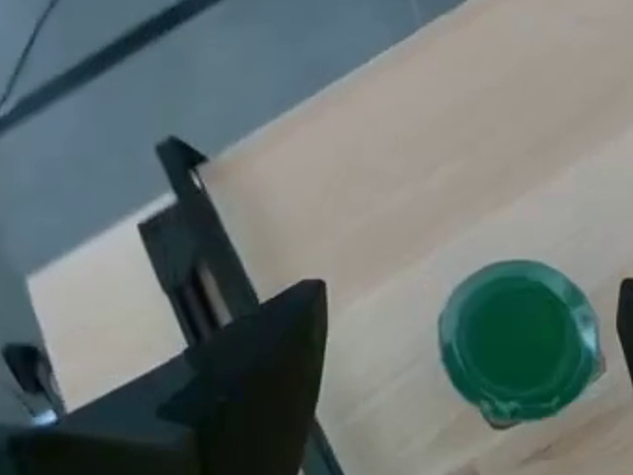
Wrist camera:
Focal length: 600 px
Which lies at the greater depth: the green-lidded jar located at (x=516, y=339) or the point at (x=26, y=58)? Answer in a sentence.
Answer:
The farther one is the point at (x=26, y=58).
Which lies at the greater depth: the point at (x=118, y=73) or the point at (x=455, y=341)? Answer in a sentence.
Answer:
The point at (x=118, y=73) sits farther back.
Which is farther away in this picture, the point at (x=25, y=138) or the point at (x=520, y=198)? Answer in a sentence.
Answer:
The point at (x=25, y=138) lies farther out.
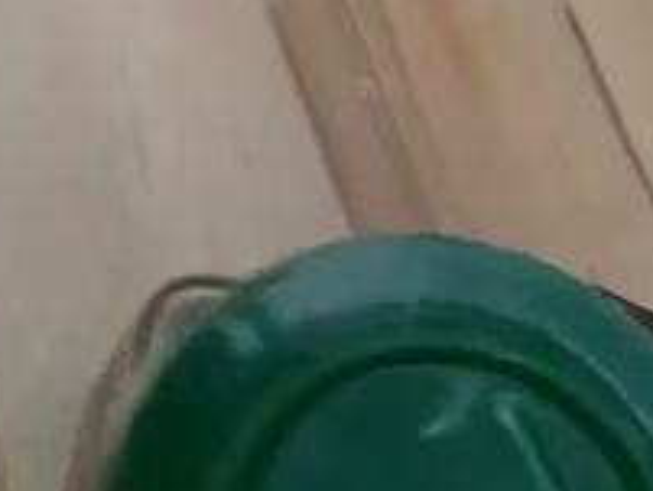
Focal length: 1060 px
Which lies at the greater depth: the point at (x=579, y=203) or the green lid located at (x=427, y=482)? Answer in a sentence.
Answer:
The farther one is the point at (x=579, y=203).
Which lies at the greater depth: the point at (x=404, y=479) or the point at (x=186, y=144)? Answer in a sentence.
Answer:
The point at (x=186, y=144) sits farther back.
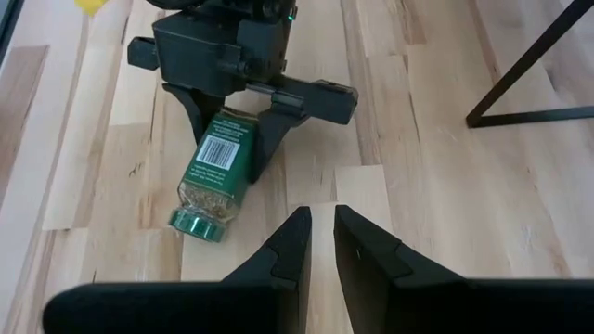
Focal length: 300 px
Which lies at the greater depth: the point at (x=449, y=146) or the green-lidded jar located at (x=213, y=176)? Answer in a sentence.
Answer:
The farther one is the point at (x=449, y=146).
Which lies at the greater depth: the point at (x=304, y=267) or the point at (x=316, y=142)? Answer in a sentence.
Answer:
The point at (x=316, y=142) sits farther back.
